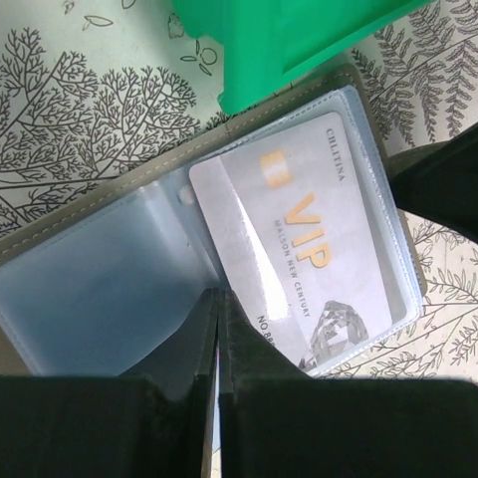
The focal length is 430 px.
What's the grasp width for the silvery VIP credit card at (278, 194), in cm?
Approx. 5.5 cm
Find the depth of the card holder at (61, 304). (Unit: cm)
Approx. 12.9 cm
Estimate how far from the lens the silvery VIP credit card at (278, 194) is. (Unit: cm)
Approx. 14.4 cm
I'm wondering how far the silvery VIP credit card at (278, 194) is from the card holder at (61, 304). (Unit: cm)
Approx. 7.7 cm
